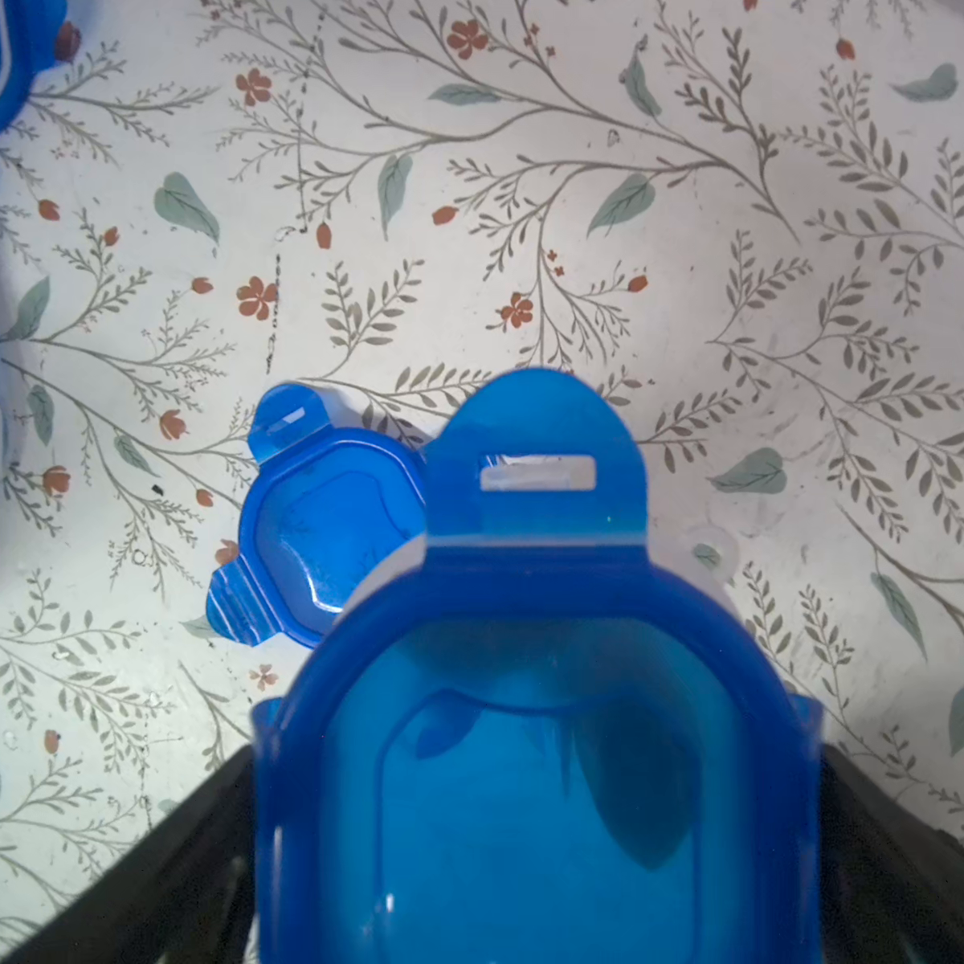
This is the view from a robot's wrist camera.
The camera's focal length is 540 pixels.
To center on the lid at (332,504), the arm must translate left.
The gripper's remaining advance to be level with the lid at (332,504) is 13.1 cm.
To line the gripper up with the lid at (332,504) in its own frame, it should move 8.7 cm left and 2.3 cm down.
